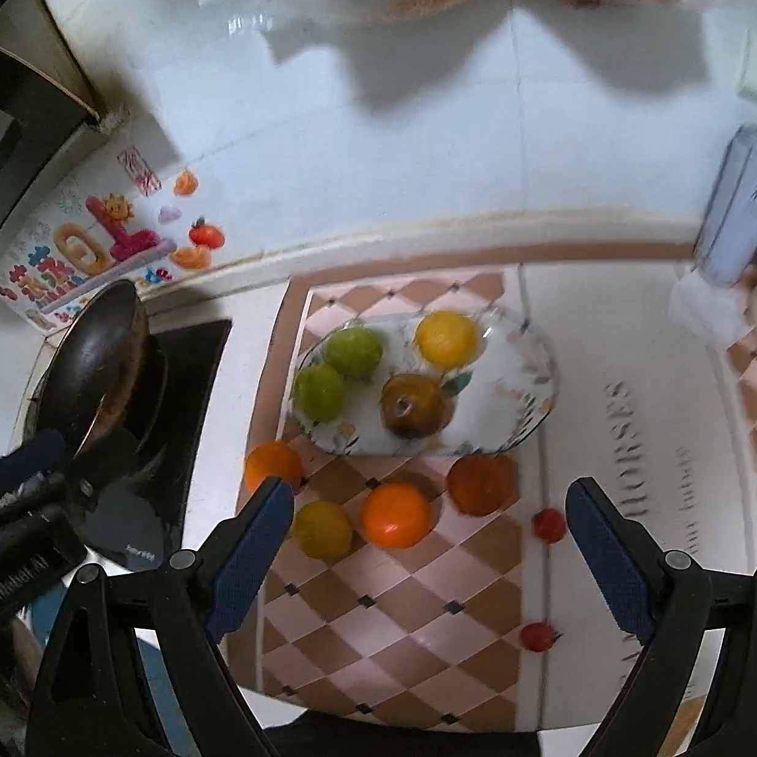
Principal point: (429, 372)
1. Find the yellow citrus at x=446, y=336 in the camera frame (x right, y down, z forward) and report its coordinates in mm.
(17, -38, 352)
